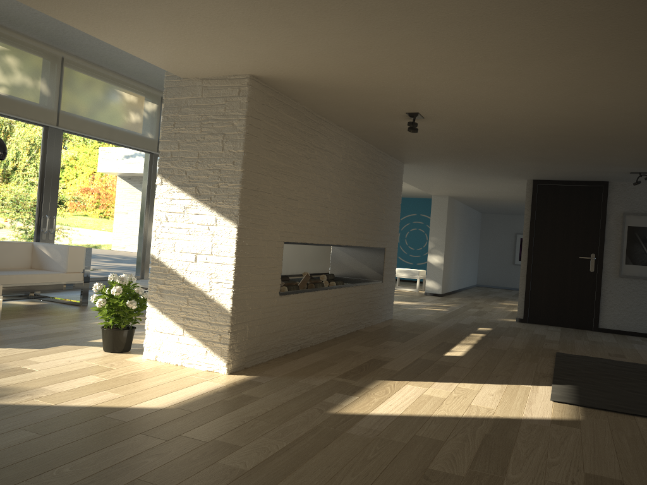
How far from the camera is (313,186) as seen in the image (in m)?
4.63

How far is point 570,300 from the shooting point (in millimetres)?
7414

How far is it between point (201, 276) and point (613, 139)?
11.8 feet

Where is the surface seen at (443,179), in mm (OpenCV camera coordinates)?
(1778, -832, 8278)

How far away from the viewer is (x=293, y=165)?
4273 millimetres

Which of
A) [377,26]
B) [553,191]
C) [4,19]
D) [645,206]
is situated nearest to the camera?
[377,26]

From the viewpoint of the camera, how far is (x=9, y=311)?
215 inches

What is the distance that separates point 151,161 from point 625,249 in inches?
270

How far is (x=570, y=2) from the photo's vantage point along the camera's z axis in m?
2.28

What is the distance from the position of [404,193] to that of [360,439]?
11.3m

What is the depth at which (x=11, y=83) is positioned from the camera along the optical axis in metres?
6.45

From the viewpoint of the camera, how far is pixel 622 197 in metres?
7.19

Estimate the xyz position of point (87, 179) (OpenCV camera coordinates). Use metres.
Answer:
(-3.22, -0.76, 7.64)

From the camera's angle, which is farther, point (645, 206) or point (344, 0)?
point (645, 206)

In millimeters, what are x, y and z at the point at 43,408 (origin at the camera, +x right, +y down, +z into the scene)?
(-1354, 839, 2707)

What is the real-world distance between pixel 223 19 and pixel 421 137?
9.57ft

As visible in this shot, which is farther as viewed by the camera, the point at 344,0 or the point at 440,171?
the point at 440,171

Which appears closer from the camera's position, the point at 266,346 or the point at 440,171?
the point at 266,346

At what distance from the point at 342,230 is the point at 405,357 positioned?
1.35 m

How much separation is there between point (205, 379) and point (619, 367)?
11.7ft

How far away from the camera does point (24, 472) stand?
2014 millimetres

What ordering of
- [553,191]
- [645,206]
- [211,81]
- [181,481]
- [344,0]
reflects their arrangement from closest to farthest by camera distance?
[181,481] < [344,0] < [211,81] < [645,206] < [553,191]

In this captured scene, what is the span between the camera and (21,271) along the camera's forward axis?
5.64 metres
